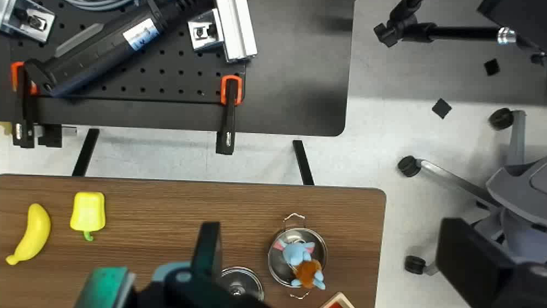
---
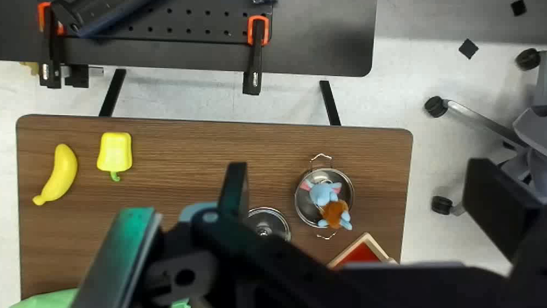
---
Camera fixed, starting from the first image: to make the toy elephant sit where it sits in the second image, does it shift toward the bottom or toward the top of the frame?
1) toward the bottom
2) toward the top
2

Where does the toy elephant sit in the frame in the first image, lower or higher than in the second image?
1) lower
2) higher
1

